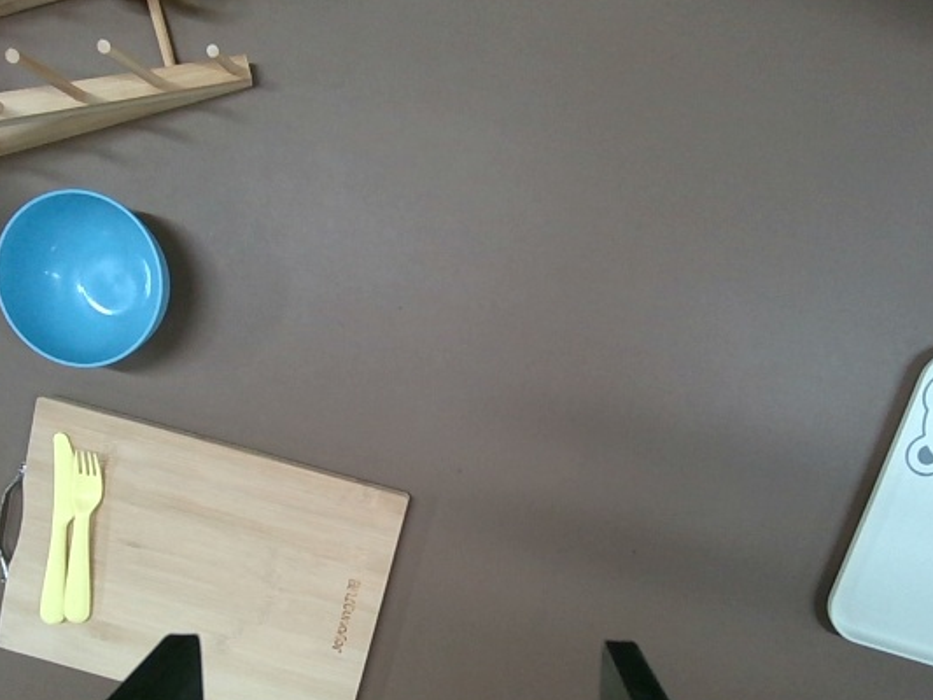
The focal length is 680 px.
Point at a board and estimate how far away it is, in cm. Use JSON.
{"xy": [203, 587], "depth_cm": 59.5}
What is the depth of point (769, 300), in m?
0.56
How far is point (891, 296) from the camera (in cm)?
55.1
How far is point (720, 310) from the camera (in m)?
0.56
